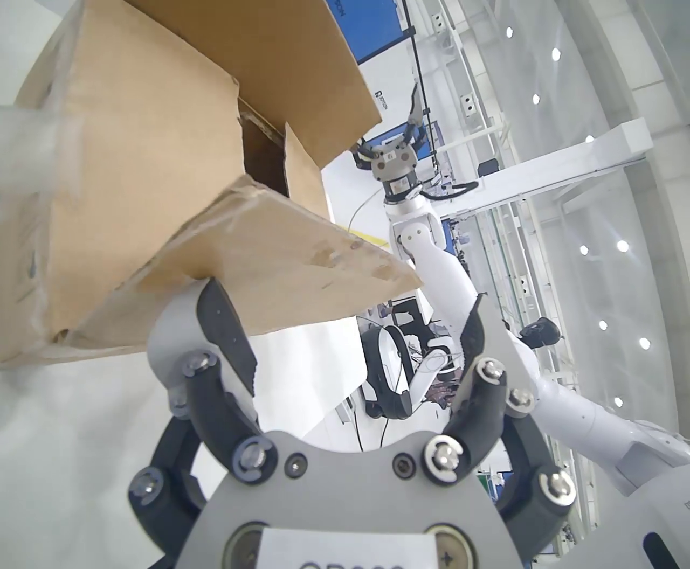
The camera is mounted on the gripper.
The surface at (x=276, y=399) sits 43.2 cm from the camera.
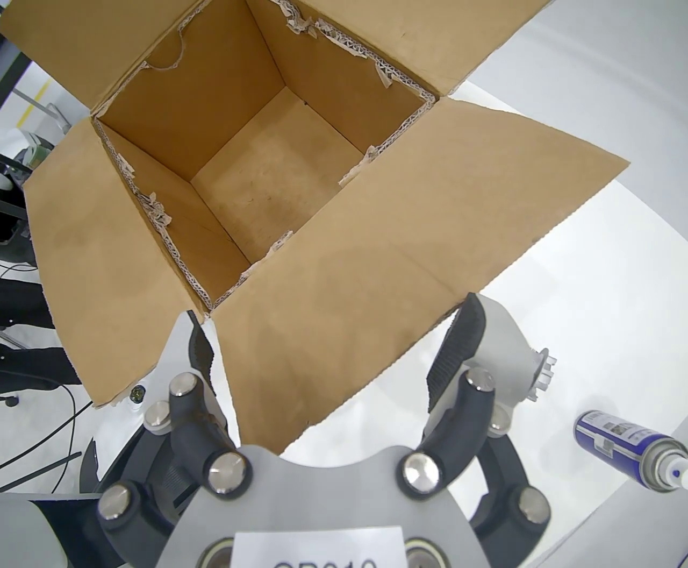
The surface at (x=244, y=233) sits 39.3 cm from the camera.
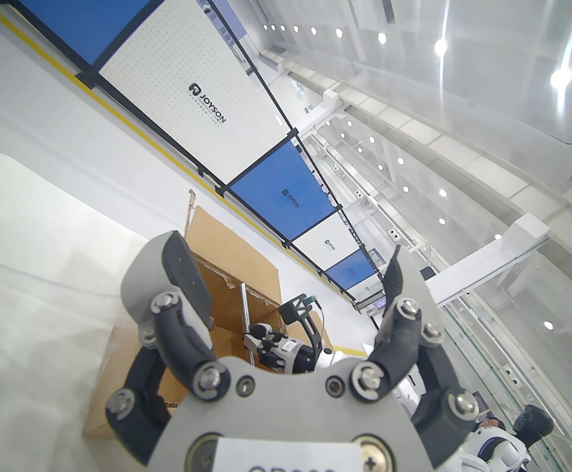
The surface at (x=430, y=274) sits 686.9 cm from the camera.
